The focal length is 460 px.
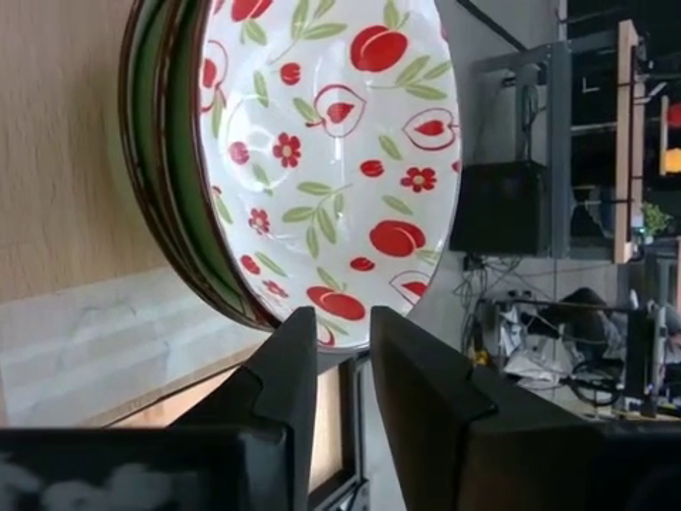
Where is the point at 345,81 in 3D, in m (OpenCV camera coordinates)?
(0.002, -0.064, 0.169)

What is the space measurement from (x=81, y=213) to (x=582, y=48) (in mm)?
2953

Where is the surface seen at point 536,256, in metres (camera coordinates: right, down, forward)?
(1.041, 0.003, 2.535)

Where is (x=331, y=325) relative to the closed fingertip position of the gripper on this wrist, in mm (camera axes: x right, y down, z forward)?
(-6, 2, 24)

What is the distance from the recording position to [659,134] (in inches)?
96.01

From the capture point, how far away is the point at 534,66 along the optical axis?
2833 mm

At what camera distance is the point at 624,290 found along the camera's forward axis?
11.501 ft

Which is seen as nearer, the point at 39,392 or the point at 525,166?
the point at 39,392

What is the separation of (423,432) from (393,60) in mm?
133

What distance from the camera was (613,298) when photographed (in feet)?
11.666

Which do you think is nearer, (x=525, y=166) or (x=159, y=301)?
(x=159, y=301)

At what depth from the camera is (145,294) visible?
0.523 feet

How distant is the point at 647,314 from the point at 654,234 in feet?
1.924

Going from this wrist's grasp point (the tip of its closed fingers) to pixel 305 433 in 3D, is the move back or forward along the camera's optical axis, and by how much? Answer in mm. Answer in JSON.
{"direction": "back", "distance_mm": 30}

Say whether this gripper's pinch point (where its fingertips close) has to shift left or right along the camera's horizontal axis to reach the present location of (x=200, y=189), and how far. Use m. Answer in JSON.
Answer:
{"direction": "left", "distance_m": 0.030}

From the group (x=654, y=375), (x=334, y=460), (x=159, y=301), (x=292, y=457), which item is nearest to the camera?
(x=292, y=457)

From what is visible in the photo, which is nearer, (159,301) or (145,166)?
(145,166)

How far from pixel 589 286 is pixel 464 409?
4.056 m

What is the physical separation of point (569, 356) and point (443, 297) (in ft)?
5.006

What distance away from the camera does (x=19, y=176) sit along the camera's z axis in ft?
0.418

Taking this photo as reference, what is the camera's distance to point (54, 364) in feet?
0.443

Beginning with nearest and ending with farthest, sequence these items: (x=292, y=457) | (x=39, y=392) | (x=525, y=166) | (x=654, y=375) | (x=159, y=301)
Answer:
(x=292, y=457) < (x=39, y=392) < (x=159, y=301) < (x=525, y=166) < (x=654, y=375)

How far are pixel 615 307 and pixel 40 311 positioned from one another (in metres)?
3.679

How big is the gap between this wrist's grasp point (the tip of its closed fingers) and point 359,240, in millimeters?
71

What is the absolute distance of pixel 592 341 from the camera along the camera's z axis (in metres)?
3.449

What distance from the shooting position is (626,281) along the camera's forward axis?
347.4 cm

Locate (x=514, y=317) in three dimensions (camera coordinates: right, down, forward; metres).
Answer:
(1.195, 0.426, 3.282)
